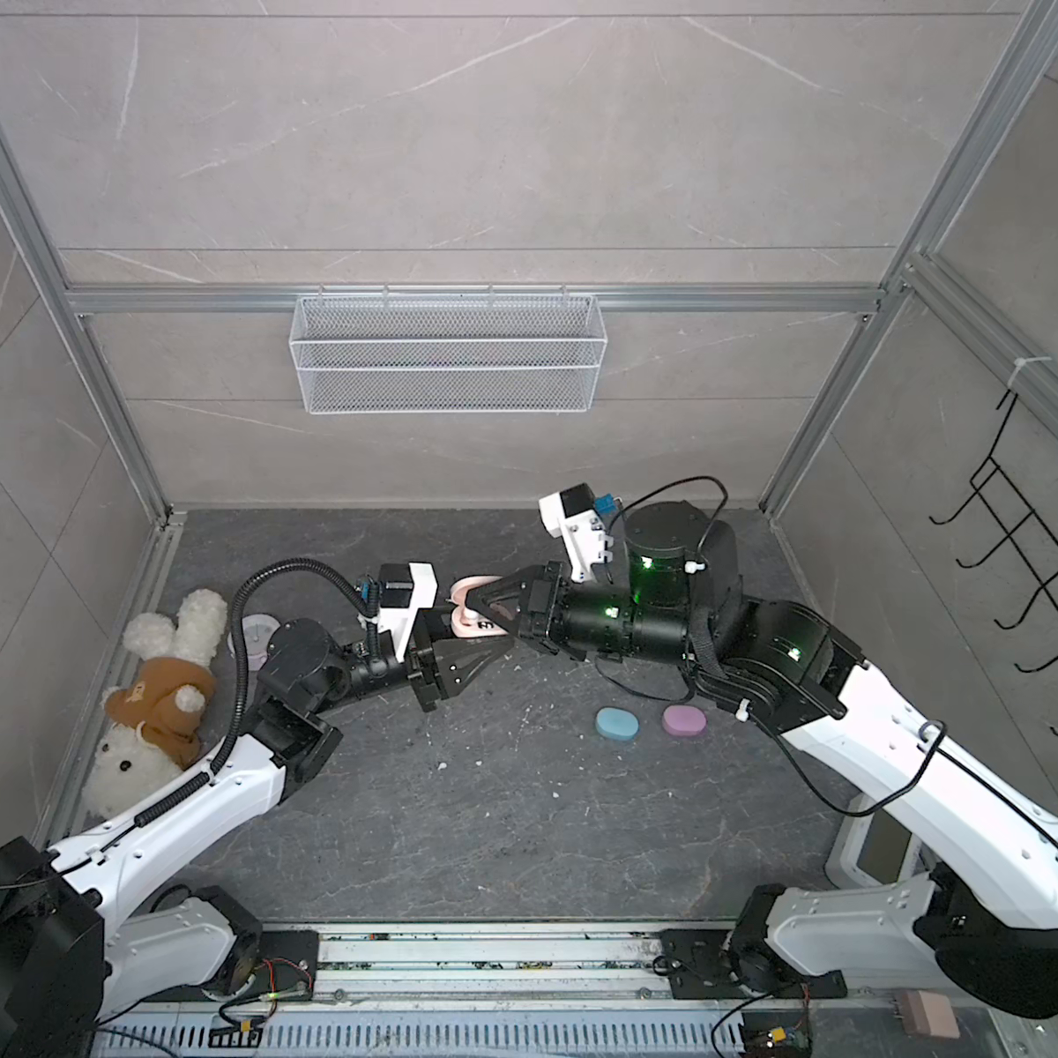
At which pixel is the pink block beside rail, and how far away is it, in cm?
(922, 1013), 70.1 cm
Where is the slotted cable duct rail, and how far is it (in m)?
(495, 991), 0.741 m
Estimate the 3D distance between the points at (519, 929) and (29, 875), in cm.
56.7
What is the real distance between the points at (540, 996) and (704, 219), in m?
1.003
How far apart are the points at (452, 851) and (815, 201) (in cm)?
98.8
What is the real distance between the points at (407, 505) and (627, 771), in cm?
61.8
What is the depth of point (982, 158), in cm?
79.1
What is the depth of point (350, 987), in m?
0.741
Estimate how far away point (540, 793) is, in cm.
88.2
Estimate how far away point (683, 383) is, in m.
1.065
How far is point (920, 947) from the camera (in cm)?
48.2
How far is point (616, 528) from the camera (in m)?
1.209
